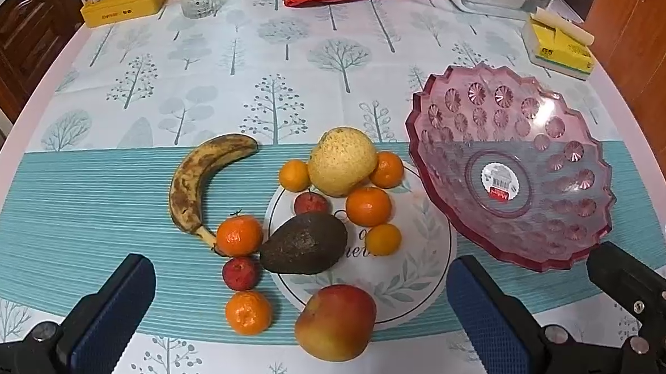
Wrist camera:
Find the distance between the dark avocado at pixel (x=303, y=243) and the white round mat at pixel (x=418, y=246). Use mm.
128
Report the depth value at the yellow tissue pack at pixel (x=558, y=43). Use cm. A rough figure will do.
47
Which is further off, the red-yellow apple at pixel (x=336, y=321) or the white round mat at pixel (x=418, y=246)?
white round mat
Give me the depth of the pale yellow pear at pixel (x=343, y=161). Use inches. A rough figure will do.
13
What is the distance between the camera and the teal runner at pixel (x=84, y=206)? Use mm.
379
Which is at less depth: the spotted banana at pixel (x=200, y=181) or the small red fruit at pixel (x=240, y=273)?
small red fruit
